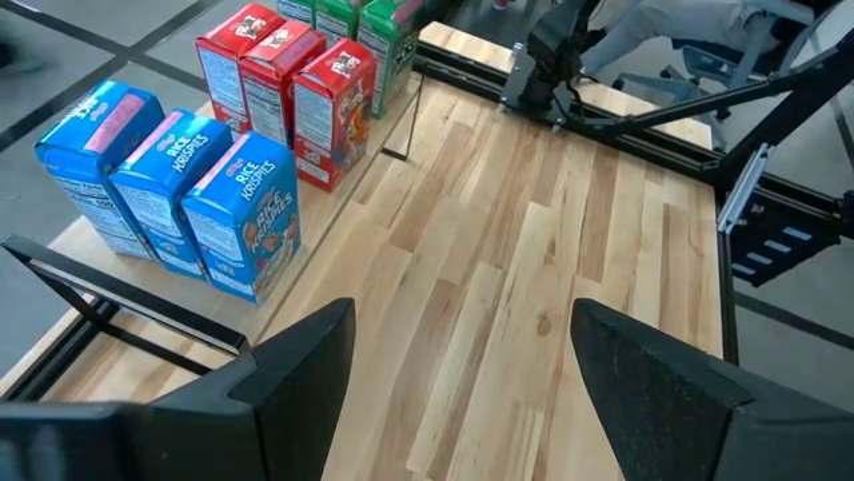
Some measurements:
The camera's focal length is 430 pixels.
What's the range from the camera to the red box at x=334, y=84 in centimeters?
34.6
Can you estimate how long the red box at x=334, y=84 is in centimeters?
13.5
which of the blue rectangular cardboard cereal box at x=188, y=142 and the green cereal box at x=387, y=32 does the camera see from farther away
green cereal box
